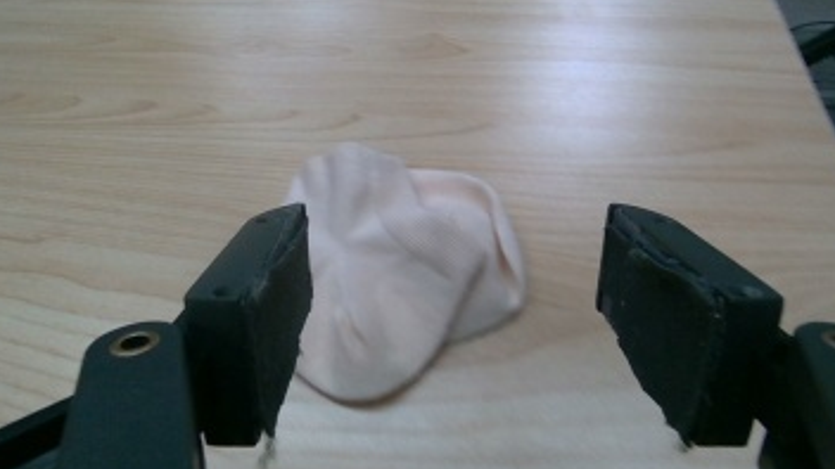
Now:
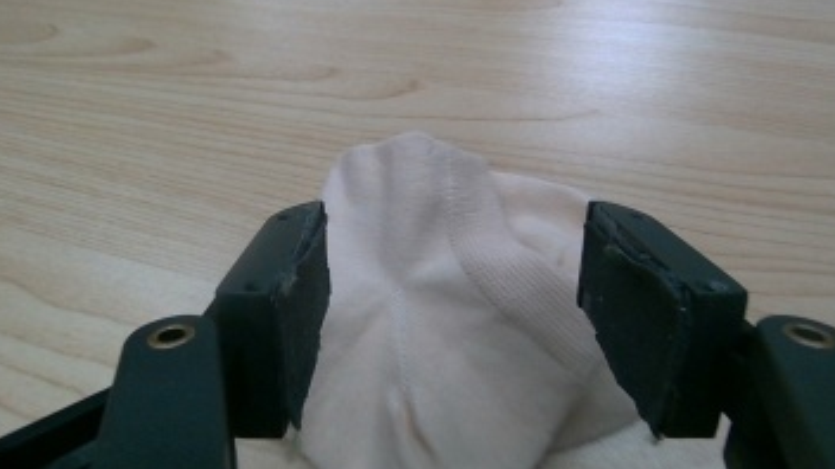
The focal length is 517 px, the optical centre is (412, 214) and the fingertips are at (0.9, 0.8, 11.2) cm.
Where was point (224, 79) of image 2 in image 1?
[212, 124]
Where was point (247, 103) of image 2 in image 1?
[230, 140]
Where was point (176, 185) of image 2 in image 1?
[181, 201]
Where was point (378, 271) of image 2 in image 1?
[326, 237]
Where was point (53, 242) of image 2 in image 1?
[90, 247]
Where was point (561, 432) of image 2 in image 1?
[454, 325]
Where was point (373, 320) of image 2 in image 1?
[324, 268]
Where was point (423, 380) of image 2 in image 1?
[359, 301]
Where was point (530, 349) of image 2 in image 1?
[431, 275]
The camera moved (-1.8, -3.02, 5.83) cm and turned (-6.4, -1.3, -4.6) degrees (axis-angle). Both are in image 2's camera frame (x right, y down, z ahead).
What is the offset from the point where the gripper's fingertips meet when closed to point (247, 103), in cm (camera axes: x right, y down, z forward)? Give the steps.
Match in image 1: (230, 140)
Lens distortion: small
Without the rotation = (230, 140) rotated by (6.4, 1.3, 4.6) degrees = (248, 66)
Shift in y = 66 − 103 = -37 px
Pixels from centre = 66 − 214 = -148 px
Depth = (focal length × move down − pixels from centre × move ahead) ÷ shift = (517 × (-3.02) − (-148) × 5.83) ÷ (-37) = (-1561.34 − (-862.84)) ÷ (-37) = -698.5 ÷ (-37) = 18.9 cm
Right of the camera = (x − centre x) × depth ÷ focal length = (247 − 412) × 18.9 ÷ 517 = -6.0 cm
Down from the camera = (y − centre y) × depth ÷ focal length = (103 − 214) × 18.9 ÷ 517 = -4.1 cm
From the fingertips = (right, down, depth) − fingertips = (-6.0, -4.1, 18.9) − (0.9, 0.8, 11.2) = (-6.9, -4.9, 7.7) cm
Between the fingers? no
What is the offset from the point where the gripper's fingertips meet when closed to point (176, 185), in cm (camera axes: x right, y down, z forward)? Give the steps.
Match in image 1: (181, 201)
Lens distortion: small
Without the rotation = (181, 201) rotated by (6.4, 1.3, 4.6) degrees = (197, 125)
Shift in y = 125 − 185 = -60 px
Pixels from centre = 125 − 214 = -89 px
Depth = (focal length × move down − pixels from centre × move ahead) ÷ shift = (517 × (-3.02) − (-89) × 5.83) ÷ (-60) = (-1561.34 − (-518.87)) ÷ (-60) = -1042.47 ÷ (-60) = 17.4 cm
Right of the camera = (x − centre x) × depth ÷ focal length = (176 − 412) × 17.4 ÷ 517 = -7.9 cm
Down from the camera = (y − centre y) × depth ÷ focal length = (185 − 214) × 17.4 ÷ 517 = -1.0 cm
From the fingertips = (right, down, depth) − fingertips = (-7.9, -1.0, 17.4) − (0.9, 0.8, 11.2) = (-8.8, -1.8, 6.2) cm
Between the fingers? no
